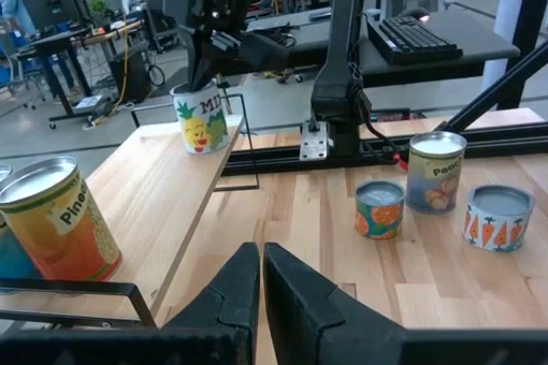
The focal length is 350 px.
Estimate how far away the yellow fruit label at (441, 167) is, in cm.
45.0
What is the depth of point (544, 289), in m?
0.367
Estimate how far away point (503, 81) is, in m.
0.519
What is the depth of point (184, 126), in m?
0.466
